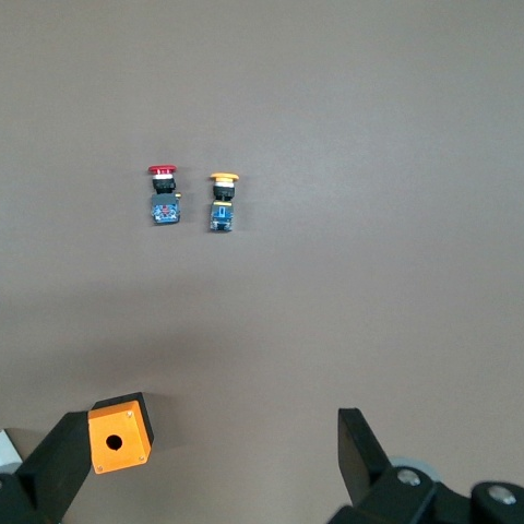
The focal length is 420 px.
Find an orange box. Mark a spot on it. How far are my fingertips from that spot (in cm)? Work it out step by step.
Where the fingertips would meet: at (213, 417), depth ≈ 16.4 cm
Orange box: at (121, 432), depth ≈ 56.3 cm
Ahead = object depth - fingertip depth = 56.3 - 16.4 = 39.9 cm
Right of the fingertips ≈ -15.0 cm
Down from the fingertips ≈ 16.7 cm
Total distance = sqrt(ahead^2 + right^2 + down^2) = sqrt(39.9^2 + (-15.0)^2 + 16.7^2) = 45.8 cm
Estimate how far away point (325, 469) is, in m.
0.645
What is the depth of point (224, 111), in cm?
58.3
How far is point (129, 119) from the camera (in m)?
0.581
